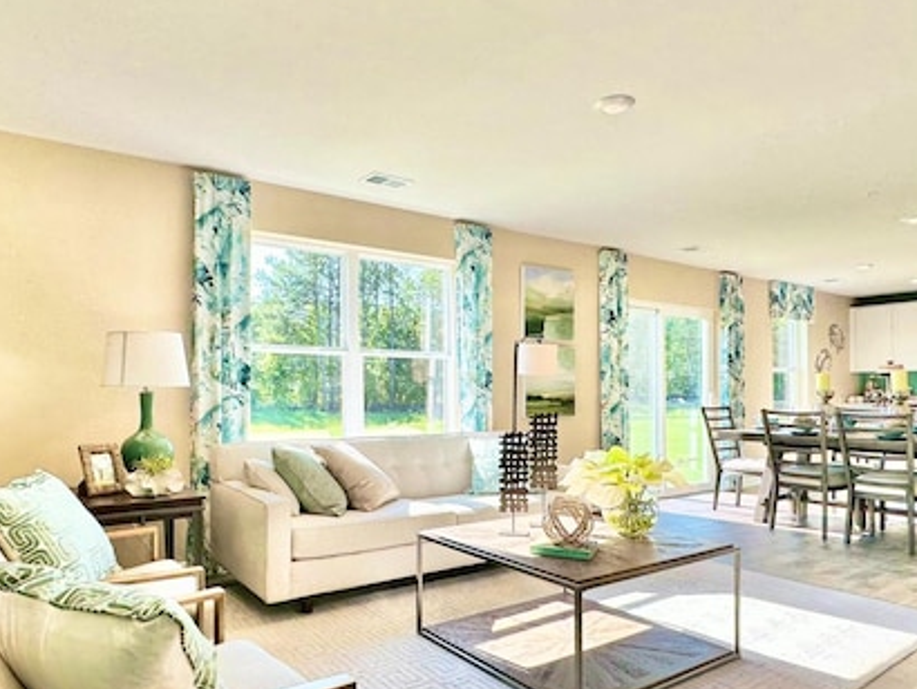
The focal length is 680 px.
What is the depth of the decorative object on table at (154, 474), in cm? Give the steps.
Edge pixels: (123, 486), (184, 482)
Actual size ~ 31.8 cm
Size in pixels = sqrt((184 - 123)**2 + (486 - 482)**2) = 61 px
Distance = focal length * actual size / size in pixels = 680 * 31.8 / 61 = 354.5 cm
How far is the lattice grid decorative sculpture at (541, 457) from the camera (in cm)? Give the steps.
Edge pixels: (543, 413), (543, 491)
Actual size ~ 39.3 cm
Size in pixels = 491 - 413 = 78 px
Distance = focal length * actual size / size in pixels = 680 * 39.3 / 78 = 342.6 cm
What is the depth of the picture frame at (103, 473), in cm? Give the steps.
Edge pixels: (100, 443), (100, 496)
Actual size ~ 28.3 cm
Size in pixels = 496 - 443 = 53 px
Distance = focal length * actual size / size in pixels = 680 * 28.3 / 53 = 363.1 cm
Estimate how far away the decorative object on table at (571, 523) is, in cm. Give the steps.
Edge pixels: (565, 493), (565, 546)
Actual size ~ 22.3 cm
Size in pixels = 546 - 493 = 53 px
Distance = focal length * actual size / size in pixels = 680 * 22.3 / 53 = 286.1 cm
